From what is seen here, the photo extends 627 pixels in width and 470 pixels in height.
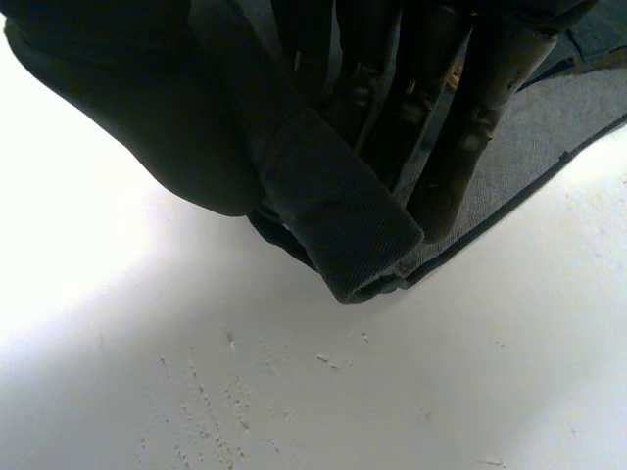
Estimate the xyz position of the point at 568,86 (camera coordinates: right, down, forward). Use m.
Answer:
(0.141, -0.079, 0.209)

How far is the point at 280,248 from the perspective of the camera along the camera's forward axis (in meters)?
0.135

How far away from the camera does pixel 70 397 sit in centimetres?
10.9

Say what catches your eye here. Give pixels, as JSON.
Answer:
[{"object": "shorts", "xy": [333, 216]}]

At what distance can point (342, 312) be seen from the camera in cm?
13.2

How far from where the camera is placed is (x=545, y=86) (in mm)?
205

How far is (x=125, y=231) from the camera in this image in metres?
0.130

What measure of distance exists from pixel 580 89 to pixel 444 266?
0.484 feet

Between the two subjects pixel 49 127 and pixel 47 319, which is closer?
pixel 47 319

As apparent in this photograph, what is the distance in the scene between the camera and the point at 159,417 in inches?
4.35

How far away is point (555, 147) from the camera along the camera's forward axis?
0.622ft

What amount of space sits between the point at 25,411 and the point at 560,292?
188 mm

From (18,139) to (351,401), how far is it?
0.147m

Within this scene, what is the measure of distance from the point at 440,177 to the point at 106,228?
108mm

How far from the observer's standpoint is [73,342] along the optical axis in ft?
0.378

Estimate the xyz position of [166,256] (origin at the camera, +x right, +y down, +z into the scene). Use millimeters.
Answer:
(-48, 8, 129)

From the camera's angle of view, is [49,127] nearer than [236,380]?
No
